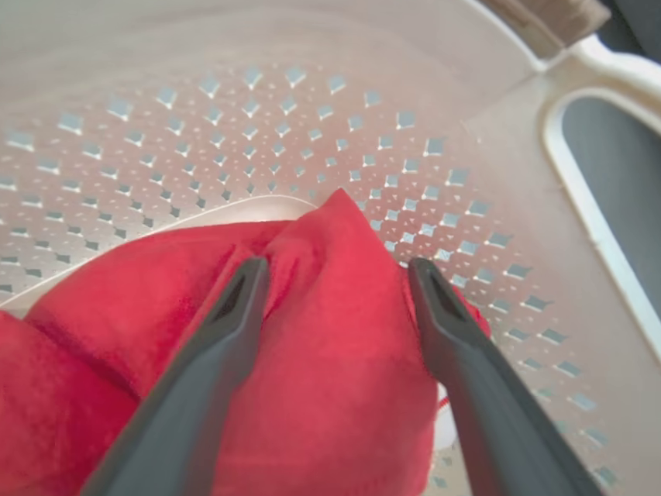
distance camera pixel <380, 180>
Answer:
It's 0.127 m away.
Do you have the basket in sight? Return a boolean.
Answer:
True
